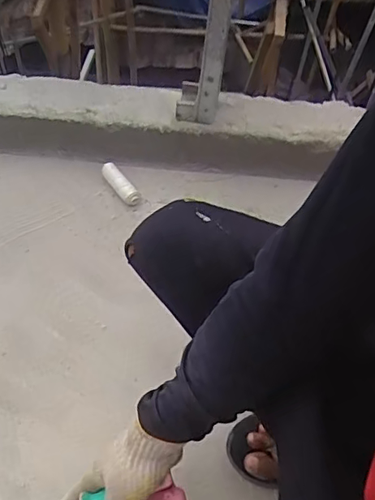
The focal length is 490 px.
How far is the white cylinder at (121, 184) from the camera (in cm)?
93.5
